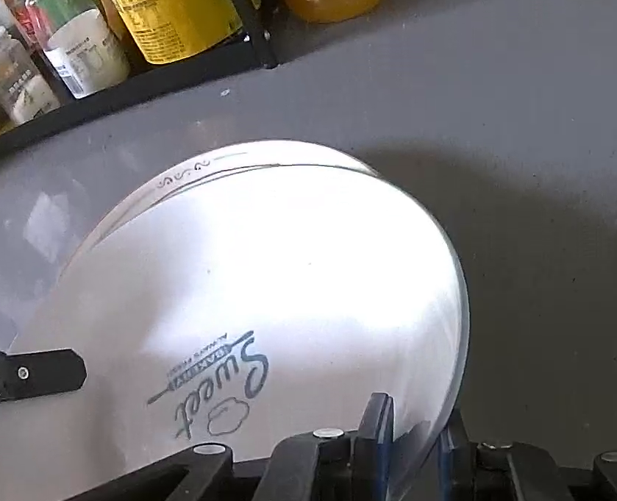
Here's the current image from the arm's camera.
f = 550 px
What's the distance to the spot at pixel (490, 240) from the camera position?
24.2 cm
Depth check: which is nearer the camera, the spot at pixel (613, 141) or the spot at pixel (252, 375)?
the spot at pixel (252, 375)
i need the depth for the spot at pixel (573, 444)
18.2 cm
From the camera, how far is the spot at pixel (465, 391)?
20.9 cm
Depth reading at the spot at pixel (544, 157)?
25.8 cm
